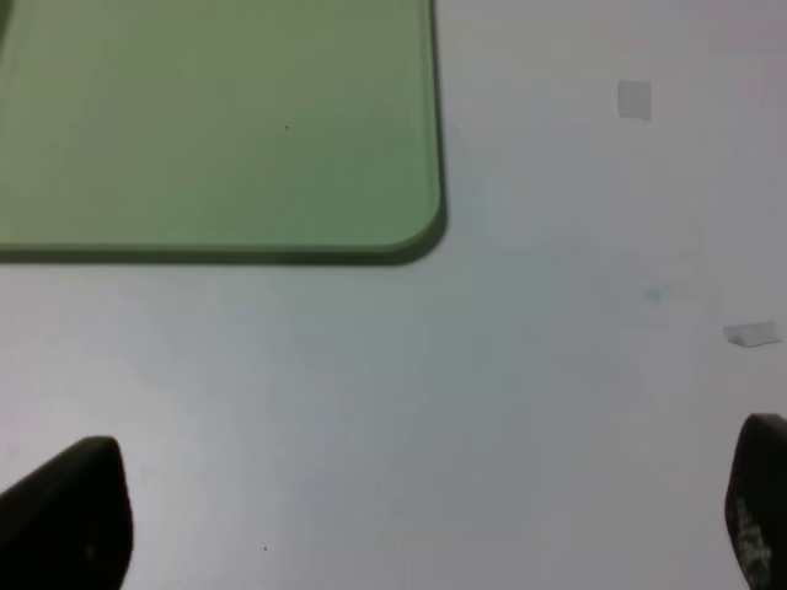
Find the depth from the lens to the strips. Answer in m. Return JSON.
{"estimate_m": 0.468}
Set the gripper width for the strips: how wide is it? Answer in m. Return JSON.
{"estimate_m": 0.020}
